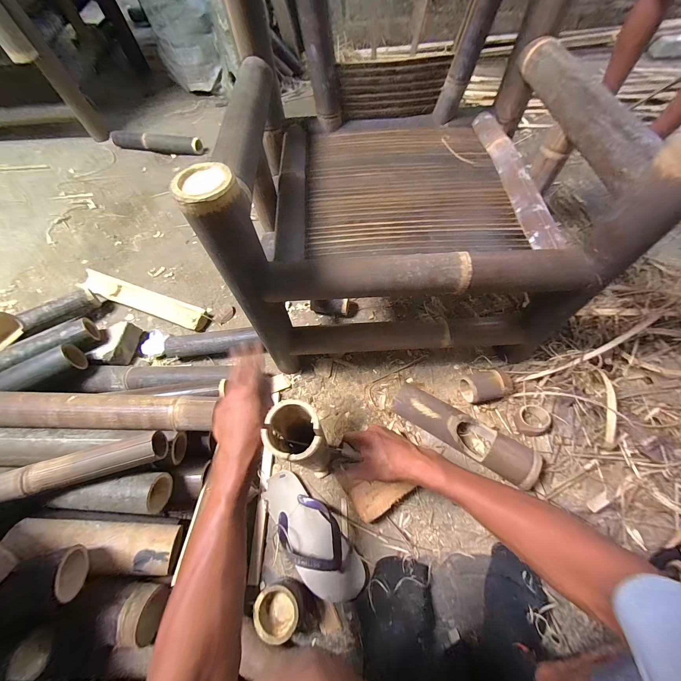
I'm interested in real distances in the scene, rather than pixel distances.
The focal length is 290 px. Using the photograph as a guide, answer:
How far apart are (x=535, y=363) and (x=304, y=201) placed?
668 millimetres

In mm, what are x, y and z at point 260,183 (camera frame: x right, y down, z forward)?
(-158, -308, 565)

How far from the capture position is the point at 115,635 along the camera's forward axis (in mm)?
399

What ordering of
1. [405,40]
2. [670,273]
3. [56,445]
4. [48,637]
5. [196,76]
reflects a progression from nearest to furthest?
[48,637] → [56,445] → [670,273] → [196,76] → [405,40]

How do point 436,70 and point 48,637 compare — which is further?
point 436,70

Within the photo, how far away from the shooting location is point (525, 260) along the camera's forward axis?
46.2cm

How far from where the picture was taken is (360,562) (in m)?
0.535

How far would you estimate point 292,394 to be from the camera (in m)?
0.726

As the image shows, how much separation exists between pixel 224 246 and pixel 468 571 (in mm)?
682

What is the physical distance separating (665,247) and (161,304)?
5.082 ft

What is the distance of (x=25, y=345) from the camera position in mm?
661

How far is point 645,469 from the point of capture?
1.904 ft

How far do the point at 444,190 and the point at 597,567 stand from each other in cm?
60.5

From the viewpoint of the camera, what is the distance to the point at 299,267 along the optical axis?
0.460 m

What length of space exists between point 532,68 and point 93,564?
114.2 cm

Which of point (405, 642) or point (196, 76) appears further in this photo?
point (196, 76)

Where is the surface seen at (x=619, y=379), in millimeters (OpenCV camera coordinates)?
(648, 90, 667)

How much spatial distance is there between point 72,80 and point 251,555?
1801 mm

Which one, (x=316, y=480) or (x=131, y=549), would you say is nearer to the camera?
(x=131, y=549)

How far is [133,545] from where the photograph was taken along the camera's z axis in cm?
47.1

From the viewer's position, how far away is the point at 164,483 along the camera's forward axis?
53.6 centimetres

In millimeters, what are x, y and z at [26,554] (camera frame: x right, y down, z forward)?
(-439, 298, 401)

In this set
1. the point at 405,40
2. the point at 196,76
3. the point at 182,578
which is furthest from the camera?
the point at 405,40
